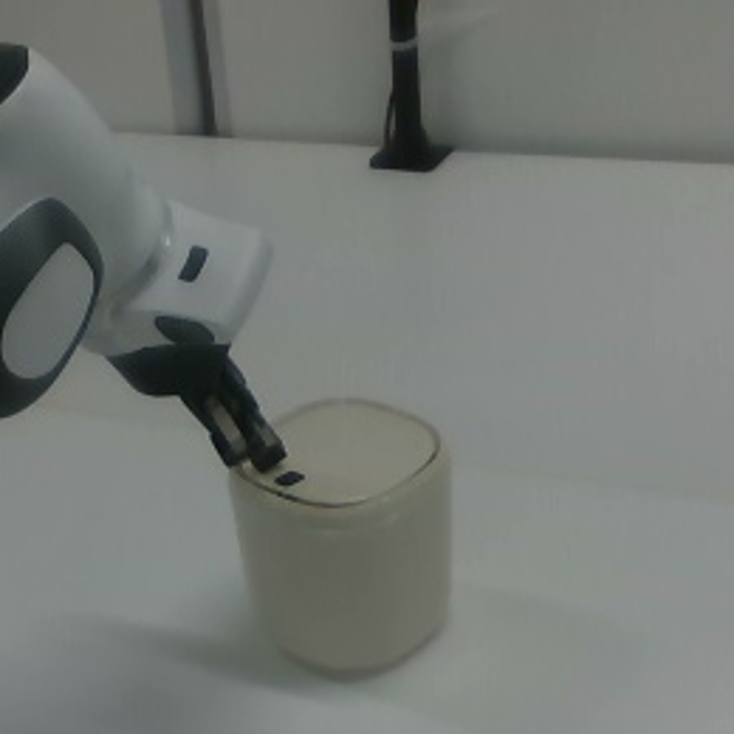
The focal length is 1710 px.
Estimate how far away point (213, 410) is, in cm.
99.4
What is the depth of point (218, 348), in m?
0.972
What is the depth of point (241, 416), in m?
1.038
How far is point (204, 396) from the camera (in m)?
0.985
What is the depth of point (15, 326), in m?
0.821
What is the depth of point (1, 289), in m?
0.814
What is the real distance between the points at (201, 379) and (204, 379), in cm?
0.2
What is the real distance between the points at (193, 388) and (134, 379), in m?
0.034
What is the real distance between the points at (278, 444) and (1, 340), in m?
0.305
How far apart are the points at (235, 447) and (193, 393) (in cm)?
4.1
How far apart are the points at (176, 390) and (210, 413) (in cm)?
2.9
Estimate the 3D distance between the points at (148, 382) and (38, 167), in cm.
17.8
